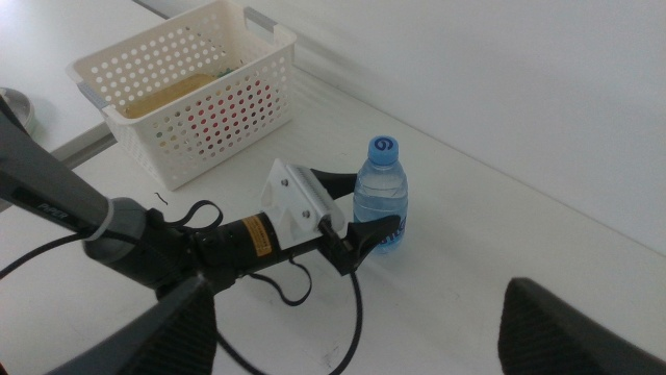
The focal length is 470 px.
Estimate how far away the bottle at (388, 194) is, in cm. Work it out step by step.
Real span ≈ 6.0 cm
Edge pixels: (354, 194), (407, 194)
Apparent span = 407 - 354 = 53 px
Depth = focal length · real span / apparent span = 470 · 6.0 / 53 = 53.2 cm
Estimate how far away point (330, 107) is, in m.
0.788
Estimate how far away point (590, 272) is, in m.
0.566
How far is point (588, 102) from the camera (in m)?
0.537
